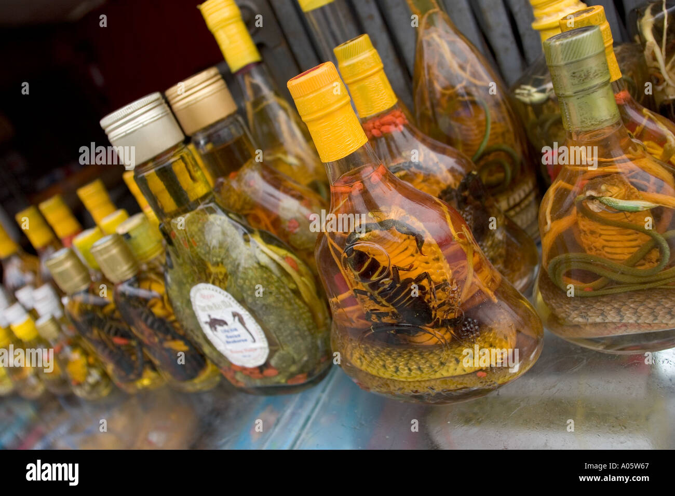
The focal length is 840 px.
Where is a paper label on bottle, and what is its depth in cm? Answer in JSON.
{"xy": [229, 326], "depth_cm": 61.0}
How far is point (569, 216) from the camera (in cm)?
50.3
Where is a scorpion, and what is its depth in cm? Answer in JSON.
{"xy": [395, 285], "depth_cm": 50.3}
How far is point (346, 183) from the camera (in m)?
0.50
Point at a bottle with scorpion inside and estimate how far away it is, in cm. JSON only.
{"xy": [407, 273], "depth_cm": 50.0}
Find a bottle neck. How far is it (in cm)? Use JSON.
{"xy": [173, 183], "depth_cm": 57.6}
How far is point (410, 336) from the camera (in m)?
0.52
